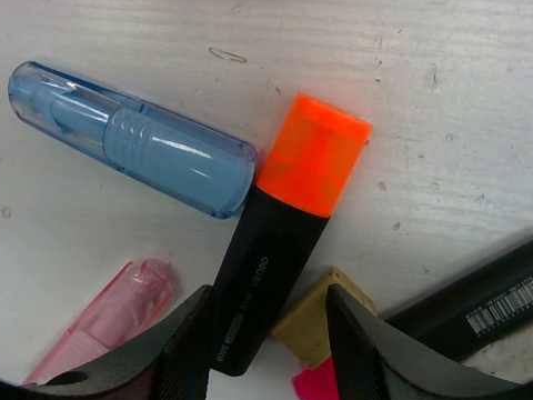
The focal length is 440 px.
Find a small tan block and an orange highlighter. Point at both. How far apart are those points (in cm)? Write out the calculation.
Small tan block: at (302, 329), depth ~ 15.7 cm
Orange highlighter: at (292, 200), depth ~ 13.8 cm
Offset across the image ~ 4.5 cm
Depth offset = 15.7 - 13.8 = 1.9 cm
Straight-line distance = sqrt(offset across the image**2 + depth offset**2) = sqrt(4.5**2 + 1.9**2) = 4.9 cm
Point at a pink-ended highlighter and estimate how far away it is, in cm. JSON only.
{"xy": [131, 301], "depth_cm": 16.0}
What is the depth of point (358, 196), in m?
0.152
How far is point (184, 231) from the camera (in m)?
0.160
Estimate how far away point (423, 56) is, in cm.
13.6
